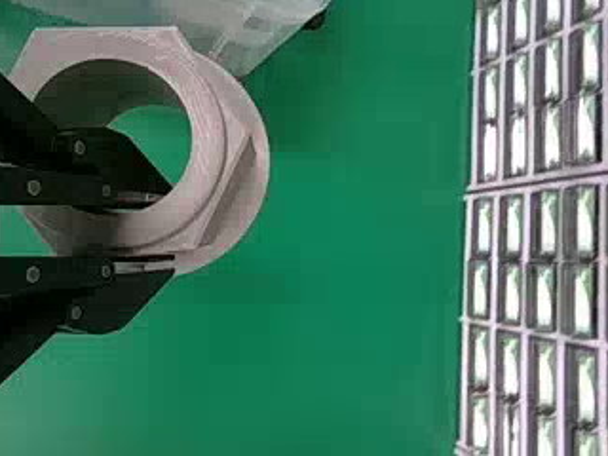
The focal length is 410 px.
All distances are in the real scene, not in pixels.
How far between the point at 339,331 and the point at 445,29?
0.418 meters

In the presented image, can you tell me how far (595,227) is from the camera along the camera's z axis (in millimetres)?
375

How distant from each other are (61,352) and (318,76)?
34.9 centimetres

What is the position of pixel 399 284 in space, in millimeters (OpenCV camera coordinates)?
(115, 67, 481)

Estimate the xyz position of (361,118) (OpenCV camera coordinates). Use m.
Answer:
(0.067, -0.125, 0.468)

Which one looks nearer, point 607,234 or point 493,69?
point 607,234

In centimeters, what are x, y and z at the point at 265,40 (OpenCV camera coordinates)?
(-3.0, -14.9, 33.0)

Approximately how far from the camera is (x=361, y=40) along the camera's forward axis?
473mm

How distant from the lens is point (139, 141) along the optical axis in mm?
362

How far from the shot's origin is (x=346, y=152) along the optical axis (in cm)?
45.5

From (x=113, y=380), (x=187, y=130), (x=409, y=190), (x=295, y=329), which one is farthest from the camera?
(x=409, y=190)

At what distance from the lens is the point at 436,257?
0.508m

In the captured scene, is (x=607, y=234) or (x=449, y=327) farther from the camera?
(x=449, y=327)

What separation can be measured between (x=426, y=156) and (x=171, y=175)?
1.005 feet

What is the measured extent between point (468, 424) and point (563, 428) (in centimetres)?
12.7

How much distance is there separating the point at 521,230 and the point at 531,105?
0.149 meters

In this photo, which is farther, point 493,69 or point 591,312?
point 493,69

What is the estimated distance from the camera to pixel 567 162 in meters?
0.413

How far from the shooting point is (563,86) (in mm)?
425

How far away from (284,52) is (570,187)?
1.075 ft

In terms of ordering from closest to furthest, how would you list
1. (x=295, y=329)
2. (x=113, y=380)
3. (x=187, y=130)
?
1. (x=113, y=380)
2. (x=187, y=130)
3. (x=295, y=329)

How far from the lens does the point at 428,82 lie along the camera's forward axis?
516mm

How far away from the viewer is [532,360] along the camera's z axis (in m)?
0.425
